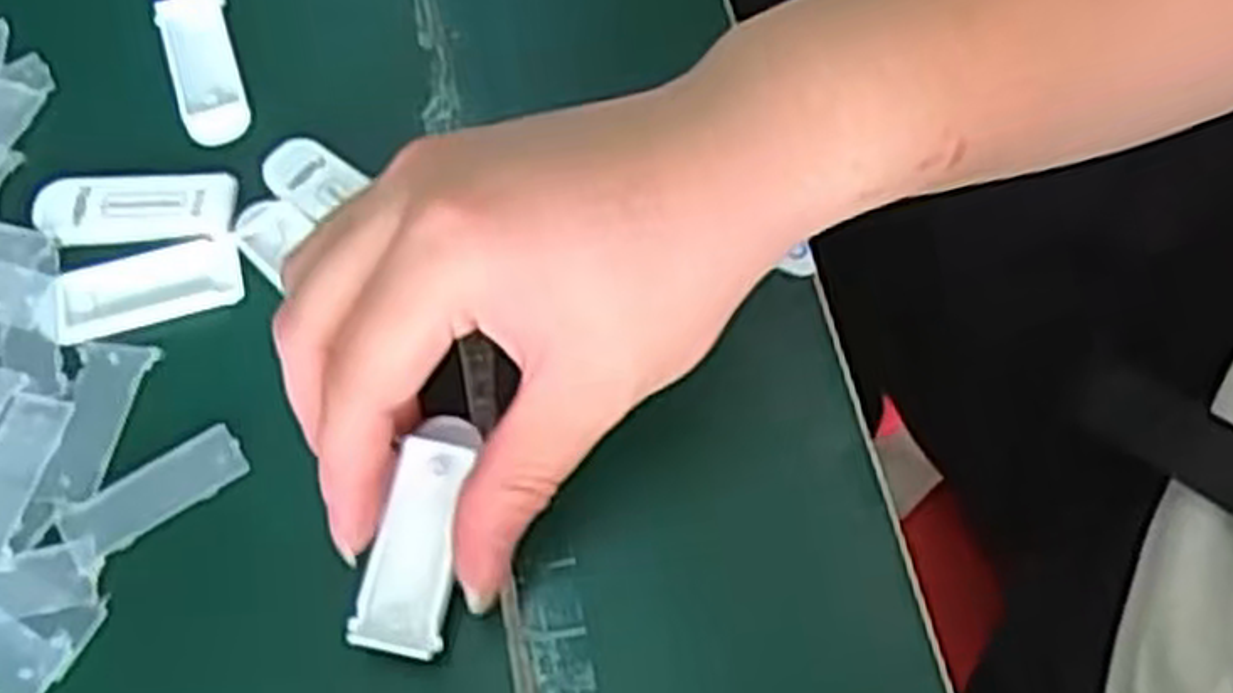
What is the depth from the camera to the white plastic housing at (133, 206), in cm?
36.5
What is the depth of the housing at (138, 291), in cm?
35.5
